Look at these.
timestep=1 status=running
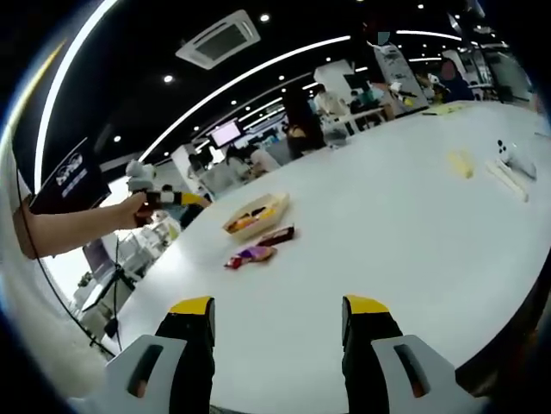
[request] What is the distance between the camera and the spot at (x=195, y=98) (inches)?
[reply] 129.6 in
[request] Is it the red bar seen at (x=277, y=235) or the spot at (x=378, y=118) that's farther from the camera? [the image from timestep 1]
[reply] the spot at (x=378, y=118)
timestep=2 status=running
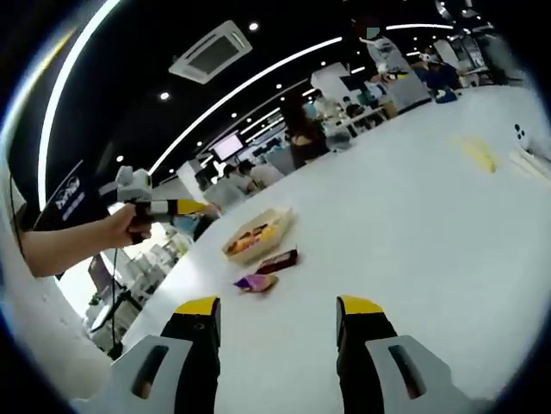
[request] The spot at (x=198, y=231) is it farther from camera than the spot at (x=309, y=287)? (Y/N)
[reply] Y
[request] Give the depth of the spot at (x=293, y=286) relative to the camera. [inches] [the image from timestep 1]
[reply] 9.4 in
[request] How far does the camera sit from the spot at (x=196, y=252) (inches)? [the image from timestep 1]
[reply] 21.7 in
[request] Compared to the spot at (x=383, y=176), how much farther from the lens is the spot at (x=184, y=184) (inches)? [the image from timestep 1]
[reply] 184.9 in
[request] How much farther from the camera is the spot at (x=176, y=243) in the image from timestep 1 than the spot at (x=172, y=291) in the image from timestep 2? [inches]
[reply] 11.6 in
